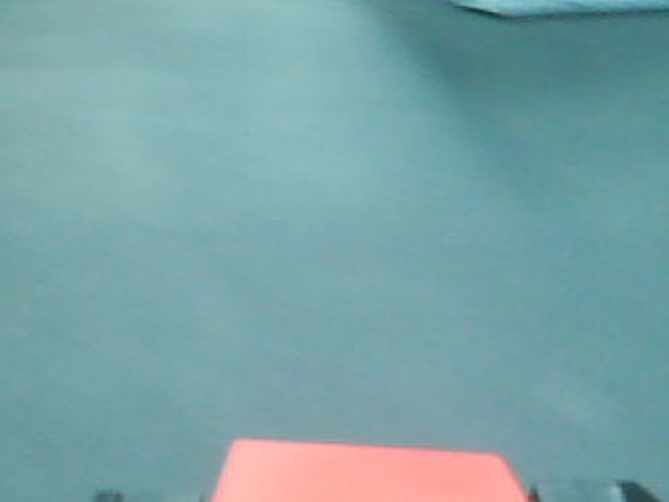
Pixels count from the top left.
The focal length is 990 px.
Q1. Which of point (613,418) or point (162,206) is the shorter distance from the camera? Use a full sentence.
A1. Between point (162,206) and point (613,418), the nearer to the camera turns out to be point (613,418).

Q2. Which of point (444,353) or point (659,11) is the shorter distance from the camera? Use a full sentence.
A2. Between point (659,11) and point (444,353), the nearer to the camera turns out to be point (444,353).

Q3. Which of point (315,253) or point (13,444) is the shorter distance from the camera? Use a full sentence.
A3. Between point (13,444) and point (315,253), the nearer to the camera turns out to be point (13,444).

Q4. Distance of point (279,341) from the lens? Use a full sentence.
A4. Point (279,341) has a depth from the camera of 18.4 inches.

Q5. Point (13,444) is how far from point (279,341)? Use a full sentence.
A5. The distance of point (279,341) from point (13,444) is about 5.1 inches.

Q6. From point (162,206), how far is point (613,418)? Use a full sentence.
A6. The distance of point (162,206) from point (613,418) is about 11.0 inches.

Q7. What is the direct line distance between point (659,11) and point (444,353)? Use a full sentence.
A7. The direct distance between point (659,11) and point (444,353) works out to 20.4 inches.

